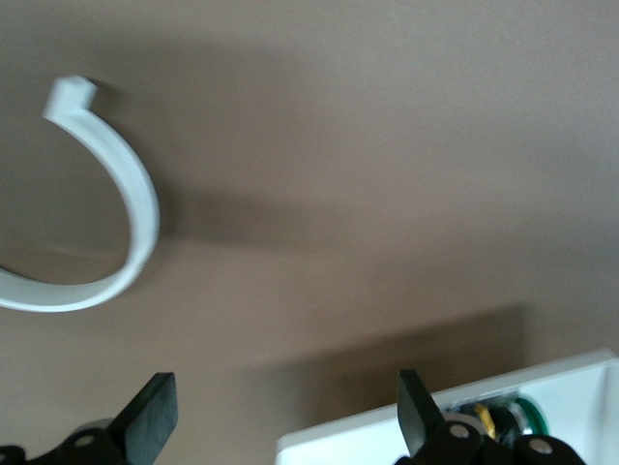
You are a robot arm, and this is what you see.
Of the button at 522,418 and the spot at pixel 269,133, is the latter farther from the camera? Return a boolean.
false
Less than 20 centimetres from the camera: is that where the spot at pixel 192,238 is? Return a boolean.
false
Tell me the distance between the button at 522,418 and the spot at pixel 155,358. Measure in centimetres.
32.6 centimetres
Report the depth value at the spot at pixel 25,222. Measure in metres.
0.277 metres
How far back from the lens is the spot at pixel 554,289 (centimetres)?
34.2 centimetres
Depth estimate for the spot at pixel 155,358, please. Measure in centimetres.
35.1 centimetres
